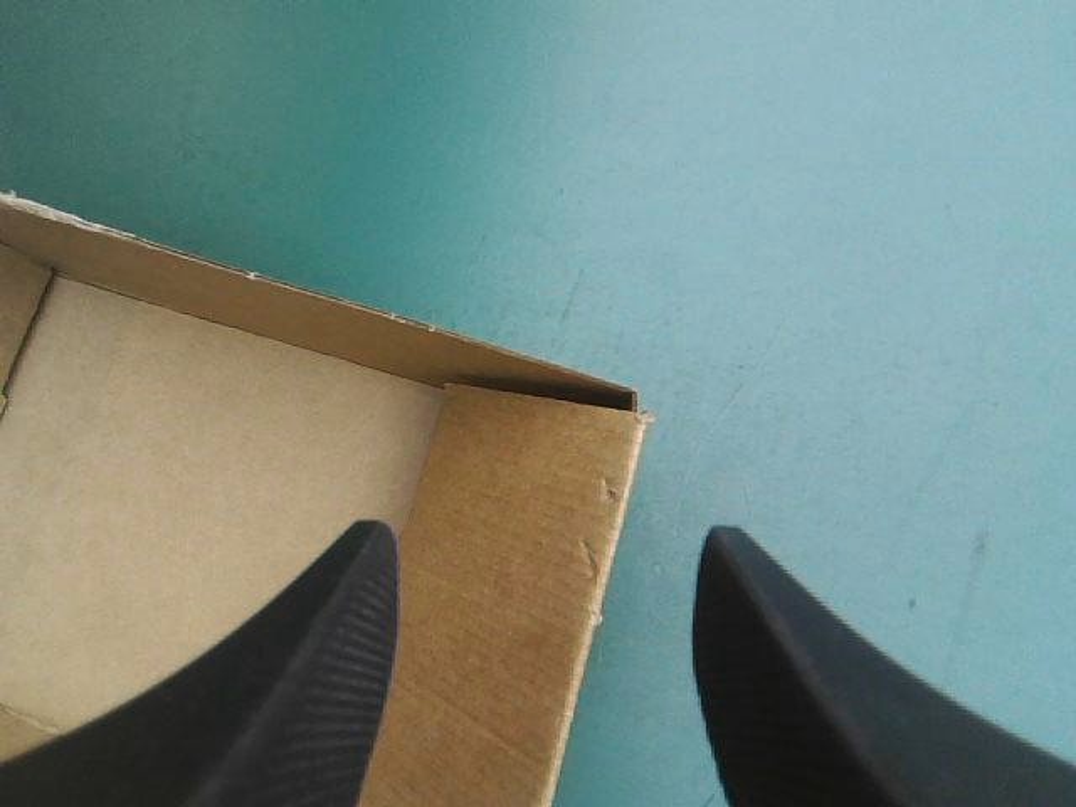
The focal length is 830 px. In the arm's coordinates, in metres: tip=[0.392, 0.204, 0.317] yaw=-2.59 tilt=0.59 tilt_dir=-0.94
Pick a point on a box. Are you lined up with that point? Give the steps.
Box: pixel (207, 416)
Spot straight below the gripper: (559, 568)
Offset right in the picture ~ -0.153 m
Offset up in the picture ~ 0.059 m
Picture right, in the arm's axes = (cos(yaw), sin(yaw)) = (cos(-2.59), sin(-2.59)) = (-0.852, -0.524)
Picture up, in the arm's axes = (-sin(yaw), cos(yaw)) = (0.524, -0.852)
Move = offset right * picture right + offset up * picture up = -0.153 * (-0.852, -0.524) + 0.059 * (0.524, -0.852) = (0.161, 0.030) m
New position = tip + move = (0.392, 0.204) + (0.161, 0.030) = (0.553, 0.234) m
Length of the move = sqrt(0.161**2 + 0.030**2) = 0.164 m
Lined up (within 0.02 m)? 0.164 >= 0.02, so no
